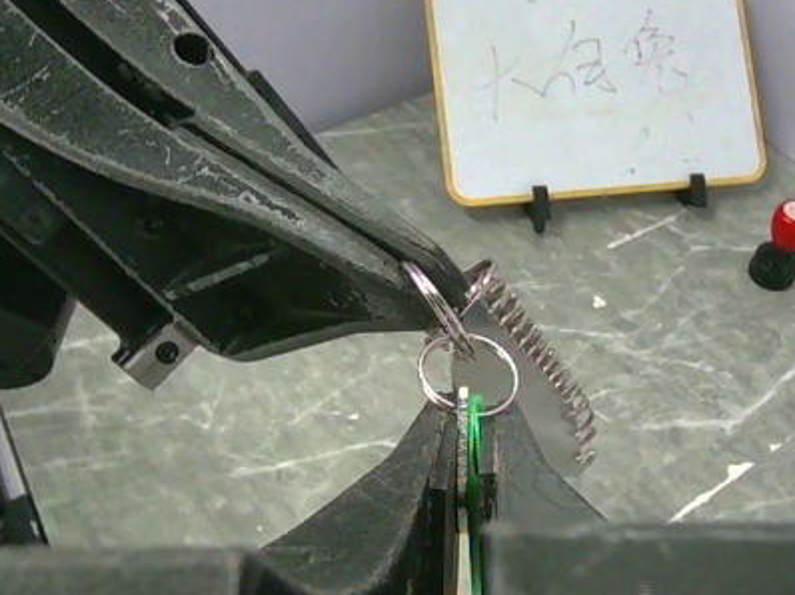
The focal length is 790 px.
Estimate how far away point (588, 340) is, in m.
0.631
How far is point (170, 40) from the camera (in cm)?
17.2
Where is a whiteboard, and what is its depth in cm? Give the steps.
Position in the image: (582, 82)
Endpoints: (436, 92), (751, 66)
Apparent size = √((751 − 436)² + (92 − 66)²) = 316 px
Physical size ≈ 29.7 cm
Depth = focal length × physical size ÷ apparent size = 790 × 29.7 ÷ 316 = 74.2 cm
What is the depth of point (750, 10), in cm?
77.0
